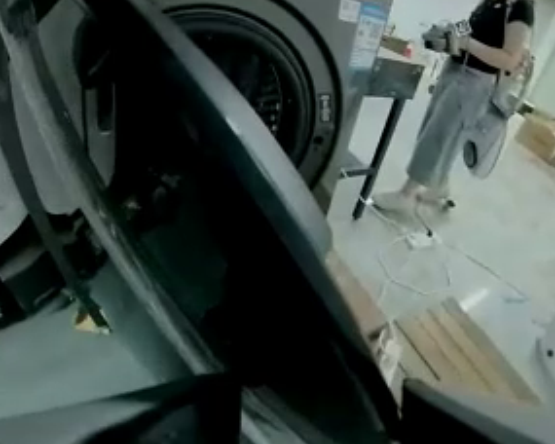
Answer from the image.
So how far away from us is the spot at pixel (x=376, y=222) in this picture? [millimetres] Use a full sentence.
The spot at pixel (x=376, y=222) is at a depth of 1562 millimetres.
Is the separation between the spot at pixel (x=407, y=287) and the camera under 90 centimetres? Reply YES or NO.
NO
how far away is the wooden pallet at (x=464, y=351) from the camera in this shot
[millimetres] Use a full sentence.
From the viewpoint of this photo, the wooden pallet at (x=464, y=351) is 888 millimetres away.
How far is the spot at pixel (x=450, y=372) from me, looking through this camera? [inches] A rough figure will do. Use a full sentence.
Relative to the camera, the spot at pixel (x=450, y=372) sits at a depth of 31 inches.
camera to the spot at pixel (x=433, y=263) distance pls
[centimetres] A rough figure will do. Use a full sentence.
The camera is separated from the spot at pixel (x=433, y=263) by 136 centimetres.
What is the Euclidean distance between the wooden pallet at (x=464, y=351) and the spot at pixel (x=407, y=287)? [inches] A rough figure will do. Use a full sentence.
The wooden pallet at (x=464, y=351) and the spot at pixel (x=407, y=287) sit about 16 inches from each other.
